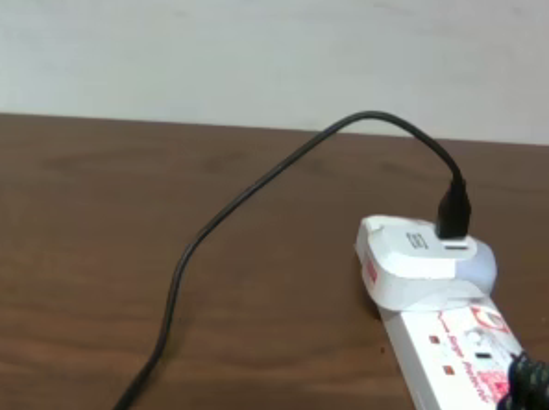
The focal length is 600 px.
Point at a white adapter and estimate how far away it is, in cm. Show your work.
Pixel: (427, 276)
Edge pixels: (403, 375), (509, 333)
Span in the image = √((509 - 403)² + (375 - 333)²) = 114 px
True span ≈ 6.3 cm
Distance from the camera = focal length · true span / span in the image = 600 · 6.3 / 114 = 33.2 cm
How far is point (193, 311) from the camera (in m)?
0.370
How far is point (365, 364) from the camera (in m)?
0.335
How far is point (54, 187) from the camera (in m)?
0.492
